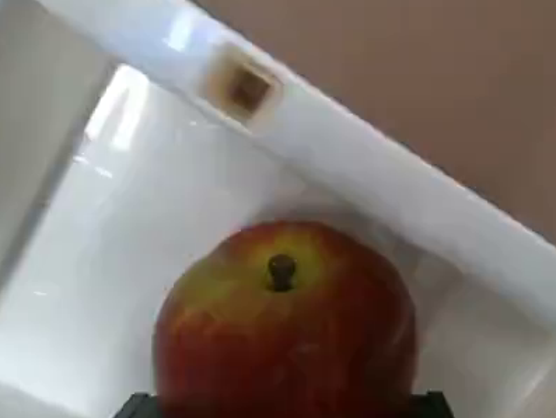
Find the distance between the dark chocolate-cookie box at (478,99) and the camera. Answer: The camera can't see the dark chocolate-cookie box from here.
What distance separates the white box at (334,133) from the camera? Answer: 7.7 cm
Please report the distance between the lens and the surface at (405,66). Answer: 18.3 cm
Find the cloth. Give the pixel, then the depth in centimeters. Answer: I can't spot any cloth.
